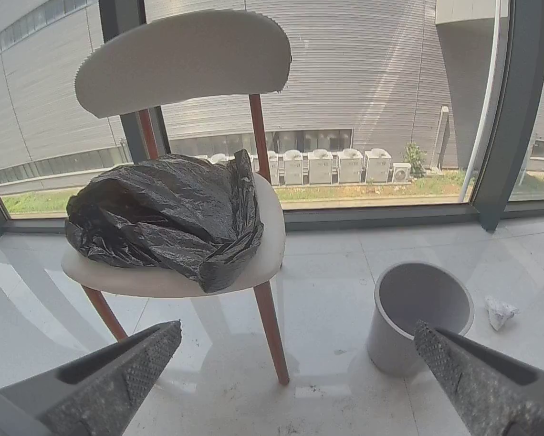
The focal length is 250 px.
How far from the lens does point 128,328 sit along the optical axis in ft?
2.330

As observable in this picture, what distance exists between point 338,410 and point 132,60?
880mm

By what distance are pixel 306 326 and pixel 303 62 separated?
0.851 metres

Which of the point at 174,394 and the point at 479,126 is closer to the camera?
the point at 174,394

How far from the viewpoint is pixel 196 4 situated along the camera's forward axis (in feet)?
2.086

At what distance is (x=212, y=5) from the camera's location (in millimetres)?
641

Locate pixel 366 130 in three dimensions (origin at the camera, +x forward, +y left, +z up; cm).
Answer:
(86.9, -36.0, 33.2)

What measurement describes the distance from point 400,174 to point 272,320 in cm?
85.0

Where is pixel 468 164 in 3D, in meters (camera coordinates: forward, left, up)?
(0.901, -0.884, 0.235)

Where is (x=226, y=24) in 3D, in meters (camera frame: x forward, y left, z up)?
(0.369, 0.088, 0.345)

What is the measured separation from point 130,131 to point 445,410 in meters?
1.218

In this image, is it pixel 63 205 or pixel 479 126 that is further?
pixel 63 205

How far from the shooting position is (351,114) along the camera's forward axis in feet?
2.758

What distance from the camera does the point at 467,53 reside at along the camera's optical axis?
2.140ft

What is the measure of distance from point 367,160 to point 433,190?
0.368 metres

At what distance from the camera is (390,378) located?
532 mm

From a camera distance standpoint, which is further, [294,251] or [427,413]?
[294,251]

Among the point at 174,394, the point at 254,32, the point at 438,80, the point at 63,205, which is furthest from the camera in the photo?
the point at 63,205

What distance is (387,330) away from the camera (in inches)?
17.55

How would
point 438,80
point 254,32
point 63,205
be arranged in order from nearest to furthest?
1. point 254,32
2. point 438,80
3. point 63,205

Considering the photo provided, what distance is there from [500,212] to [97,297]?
4.692 ft

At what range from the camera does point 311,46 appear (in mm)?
716

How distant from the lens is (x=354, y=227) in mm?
1018
